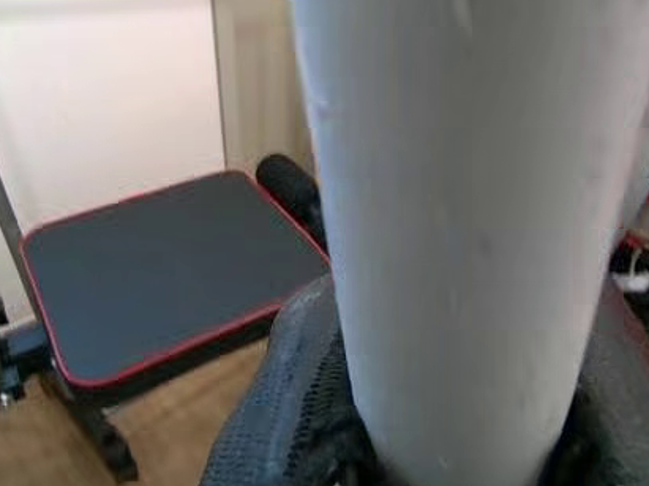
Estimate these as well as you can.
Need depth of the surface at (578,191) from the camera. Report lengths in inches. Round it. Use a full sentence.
Relative to the camera, the surface at (578,191) sits at a depth of 2 inches.
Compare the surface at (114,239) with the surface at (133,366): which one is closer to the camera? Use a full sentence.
When the surface at (114,239) and the surface at (133,366) are compared by distance to the camera, the closer is the surface at (133,366).
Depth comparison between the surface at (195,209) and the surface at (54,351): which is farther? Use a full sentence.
Of the pair the surface at (195,209) and the surface at (54,351), the one farther out is the surface at (195,209).
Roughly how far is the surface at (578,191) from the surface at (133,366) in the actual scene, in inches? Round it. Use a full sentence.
A straight line from the surface at (578,191) to the surface at (133,366) would be 25 inches long.
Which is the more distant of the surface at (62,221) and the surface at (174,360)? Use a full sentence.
In terms of distance to the camera, between the surface at (62,221) and the surface at (174,360) the larger belongs to the surface at (62,221).
